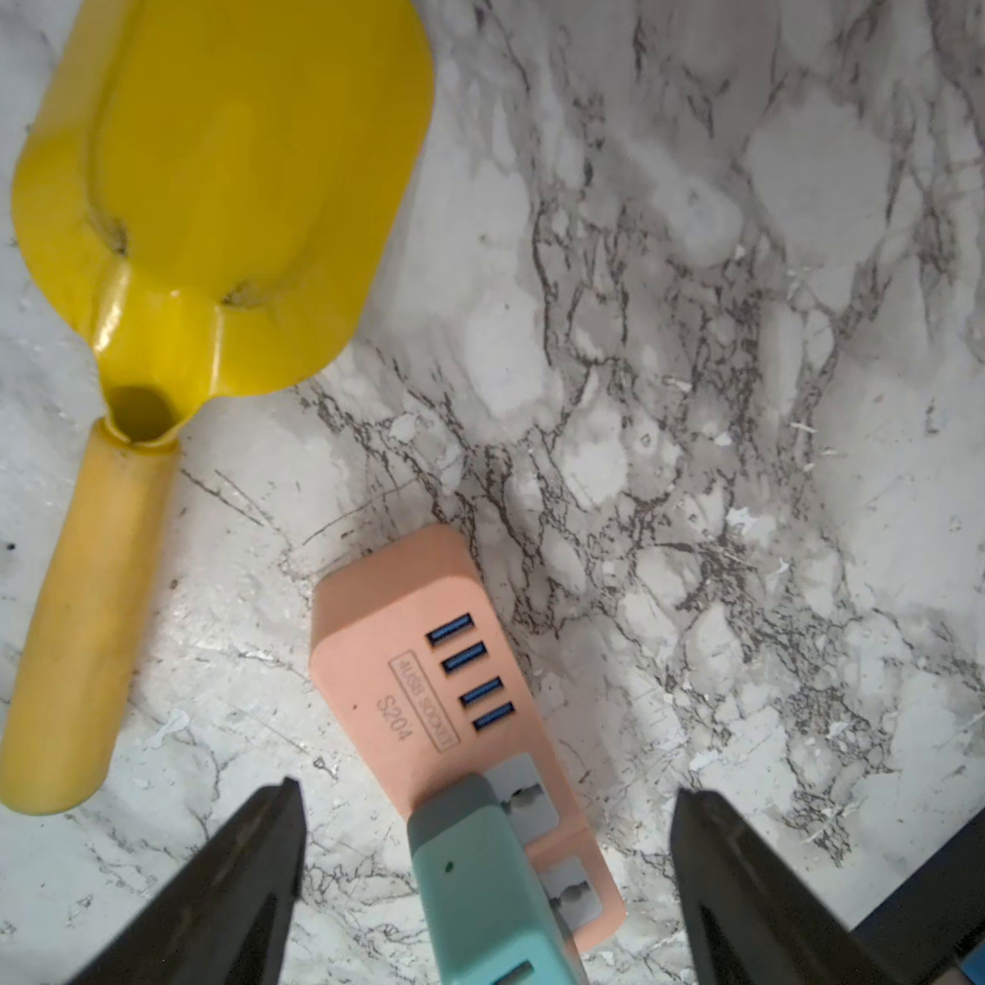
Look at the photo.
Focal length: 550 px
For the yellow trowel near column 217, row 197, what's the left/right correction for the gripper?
My estimate is 5.1 centimetres to the left.
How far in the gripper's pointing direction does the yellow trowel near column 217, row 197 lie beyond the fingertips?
5.8 centimetres along the approach axis.
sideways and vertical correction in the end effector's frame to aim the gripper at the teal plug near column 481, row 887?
Shift 0.1 centimetres to the left and 5.1 centimetres down.
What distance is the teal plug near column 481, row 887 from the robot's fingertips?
5.4 centimetres, roughly.
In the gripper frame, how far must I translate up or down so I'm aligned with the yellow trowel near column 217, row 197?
Shift 8.9 centimetres up to line up.
